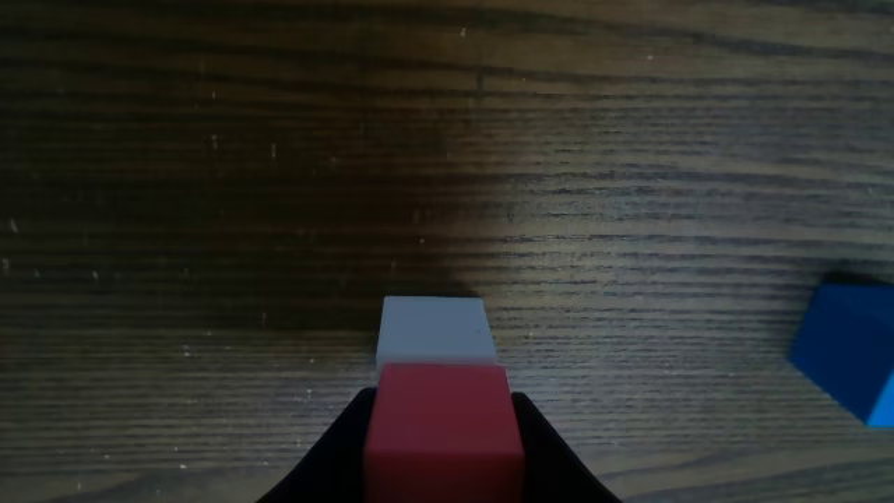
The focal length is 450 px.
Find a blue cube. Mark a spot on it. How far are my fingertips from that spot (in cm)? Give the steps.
Where the fingertips would meet: pixel (439, 419), depth: about 9.7 cm
Blue cube: pixel (848, 351), depth: about 11.3 cm
Ahead = object depth - fingertip depth = 11.3 - 9.7 = 1.6 cm
Right of the fingertips: about 10.3 cm
Down from the fingertips: about -1.1 cm
Distance = sqrt(ahead^2 + right^2 + down^2) = sqrt(1.6^2 + 10.3^2 + (-1.1)^2) = 10.5 cm
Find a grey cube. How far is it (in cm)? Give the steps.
Location: (435, 331)
Edge pixels: (378, 333), (487, 326)
Size in pixels = sqrt((487 - 378)^2 + (333 - 326)^2) = 109 px
True size: about 2.5 cm
Distance from the camera = focal length * true size / size in pixels = 450 * 2.5 / 109 = 10.3 cm
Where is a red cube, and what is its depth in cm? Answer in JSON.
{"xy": [444, 421], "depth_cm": 7.8}
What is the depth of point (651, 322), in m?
0.124
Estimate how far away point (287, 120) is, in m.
0.100
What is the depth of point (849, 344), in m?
0.113
